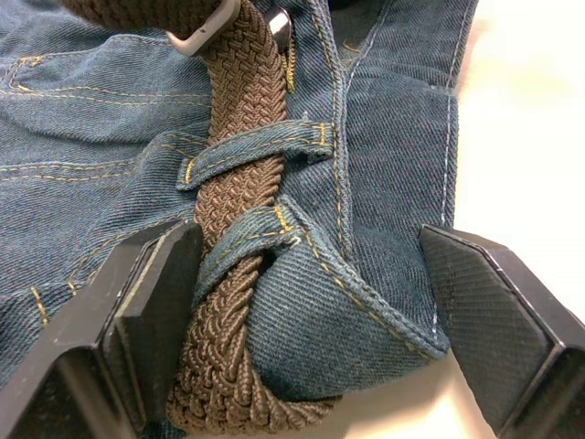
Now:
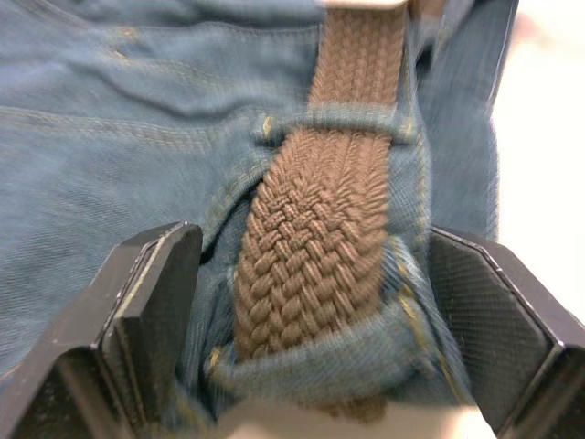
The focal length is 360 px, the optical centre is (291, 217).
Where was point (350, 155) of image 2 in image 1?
moved
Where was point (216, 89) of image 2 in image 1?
[130, 109]
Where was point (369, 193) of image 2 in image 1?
moved
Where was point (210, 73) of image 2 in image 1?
[123, 93]
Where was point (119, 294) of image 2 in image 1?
on the gripper
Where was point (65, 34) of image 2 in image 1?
out of view
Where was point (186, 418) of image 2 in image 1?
out of view
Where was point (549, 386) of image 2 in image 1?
on the gripper
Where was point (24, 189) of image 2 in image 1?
out of view
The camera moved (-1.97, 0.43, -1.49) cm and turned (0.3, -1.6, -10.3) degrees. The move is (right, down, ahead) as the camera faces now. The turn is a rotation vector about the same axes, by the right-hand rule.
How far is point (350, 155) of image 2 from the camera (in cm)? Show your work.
Match in image 1: it moved, so can't triangulate
Depth by eye ≈ 10.2 cm
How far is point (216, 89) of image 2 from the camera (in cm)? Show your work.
Match in image 1: (130, 109)
Lens distortion: small
Without the rotation = (130, 109) rotated by (-0.3, 1.6, 10.3) degrees = (163, 86)
Parallax in x = 163 − 216 = -53 px
Pixels from centre = 163 − 291 = -128 px
Depth = (focal length × move right − pixels from centre × move ahead) / parallax = (360 × (-1.97) − (-128) × (-1.49)) / (-53) = (-709.2 − 190.72) / (-53) = -899.92 / (-53) = 17.0 cm
